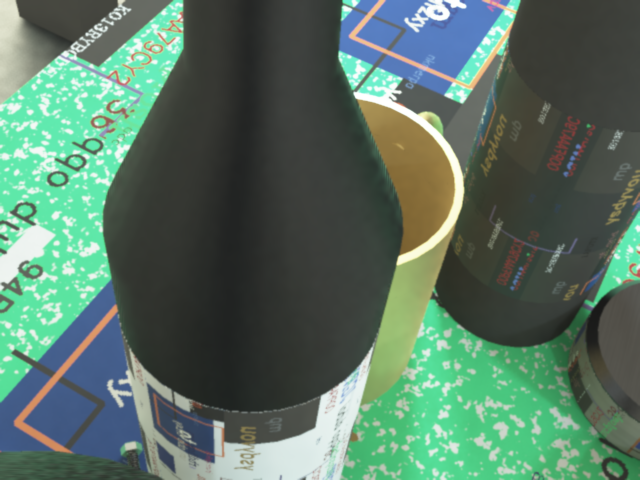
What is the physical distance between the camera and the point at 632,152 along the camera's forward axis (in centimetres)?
30.9

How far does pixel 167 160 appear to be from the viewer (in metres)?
0.181

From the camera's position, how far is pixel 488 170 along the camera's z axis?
1.154ft

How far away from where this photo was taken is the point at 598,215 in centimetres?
33.7

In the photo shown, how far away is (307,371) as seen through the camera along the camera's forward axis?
21.2 centimetres

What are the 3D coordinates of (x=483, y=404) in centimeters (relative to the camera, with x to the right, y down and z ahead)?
(7.6, 7.6, 39.9)

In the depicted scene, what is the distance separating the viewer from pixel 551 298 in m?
0.385

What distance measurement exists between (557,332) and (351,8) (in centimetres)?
26.5

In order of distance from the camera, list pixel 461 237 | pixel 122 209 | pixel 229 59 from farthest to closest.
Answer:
pixel 461 237
pixel 122 209
pixel 229 59

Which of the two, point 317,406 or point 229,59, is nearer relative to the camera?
point 229,59

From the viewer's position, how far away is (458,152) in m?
0.495

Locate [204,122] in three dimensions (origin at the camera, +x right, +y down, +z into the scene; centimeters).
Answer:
(-2.3, -2.4, 17.2)

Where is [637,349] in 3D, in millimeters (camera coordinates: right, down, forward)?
(142, 49, 382)

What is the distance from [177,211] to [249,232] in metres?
0.016

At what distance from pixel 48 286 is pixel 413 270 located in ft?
0.645

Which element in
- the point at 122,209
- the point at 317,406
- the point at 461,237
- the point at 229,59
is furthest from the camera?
the point at 461,237

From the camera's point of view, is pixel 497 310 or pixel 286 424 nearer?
pixel 286 424

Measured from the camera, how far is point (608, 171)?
31.6 cm

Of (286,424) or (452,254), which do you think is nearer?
(286,424)

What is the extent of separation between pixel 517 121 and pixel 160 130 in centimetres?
17.8

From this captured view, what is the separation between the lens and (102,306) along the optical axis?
1.356 ft

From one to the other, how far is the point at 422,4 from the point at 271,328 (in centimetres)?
42.9

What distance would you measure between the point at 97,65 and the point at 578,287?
12.12 inches
